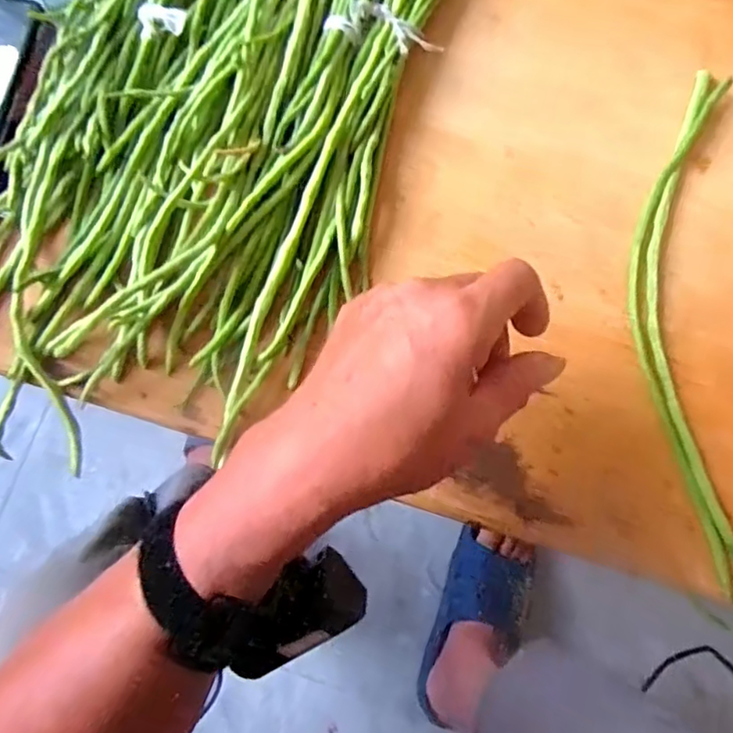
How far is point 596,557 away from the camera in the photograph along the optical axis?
1.262ft

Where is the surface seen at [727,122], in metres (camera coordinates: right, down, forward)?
(0.262, -0.178, 0.409)

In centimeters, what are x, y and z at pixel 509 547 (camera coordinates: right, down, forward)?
(18.2, 22.4, 78.8)

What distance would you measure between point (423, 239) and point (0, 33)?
443 millimetres

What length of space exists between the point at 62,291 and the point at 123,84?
0.494ft

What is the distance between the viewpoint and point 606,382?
397mm

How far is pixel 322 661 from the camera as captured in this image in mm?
780

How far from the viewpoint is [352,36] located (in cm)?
39.3

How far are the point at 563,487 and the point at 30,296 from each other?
14.24 inches

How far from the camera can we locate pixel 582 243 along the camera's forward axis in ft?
1.329

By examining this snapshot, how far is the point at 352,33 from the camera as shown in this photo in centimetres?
39.2

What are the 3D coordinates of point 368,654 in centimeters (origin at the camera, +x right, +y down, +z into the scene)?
(0.2, 35.8, 80.1)

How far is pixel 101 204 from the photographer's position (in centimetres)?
39.0

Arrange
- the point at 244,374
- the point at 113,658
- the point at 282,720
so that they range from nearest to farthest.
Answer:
the point at 113,658, the point at 244,374, the point at 282,720

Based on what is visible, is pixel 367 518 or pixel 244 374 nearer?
pixel 244 374

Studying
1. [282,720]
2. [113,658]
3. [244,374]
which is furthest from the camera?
[282,720]

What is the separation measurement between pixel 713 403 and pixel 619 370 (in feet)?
0.196

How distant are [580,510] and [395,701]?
0.535m

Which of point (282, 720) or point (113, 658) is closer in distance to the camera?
point (113, 658)

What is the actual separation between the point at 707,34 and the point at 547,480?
1.139 feet

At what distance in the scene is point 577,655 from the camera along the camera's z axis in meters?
0.781

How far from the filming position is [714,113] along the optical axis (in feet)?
1.346

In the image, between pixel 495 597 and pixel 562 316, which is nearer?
pixel 562 316
